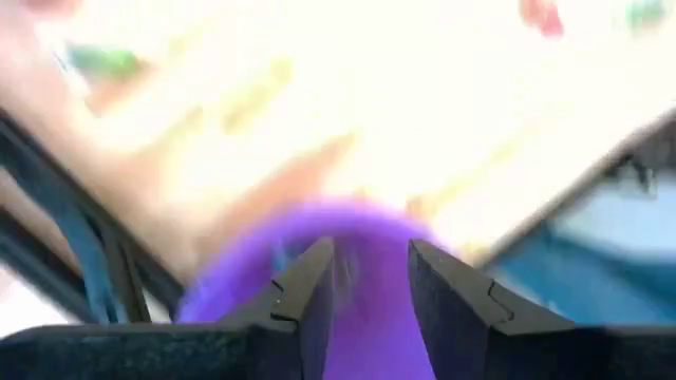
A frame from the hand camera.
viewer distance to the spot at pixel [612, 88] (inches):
12.5
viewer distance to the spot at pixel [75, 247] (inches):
9.6
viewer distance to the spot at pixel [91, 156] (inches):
10.3
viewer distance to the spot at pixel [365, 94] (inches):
11.2
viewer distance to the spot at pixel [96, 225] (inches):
9.9
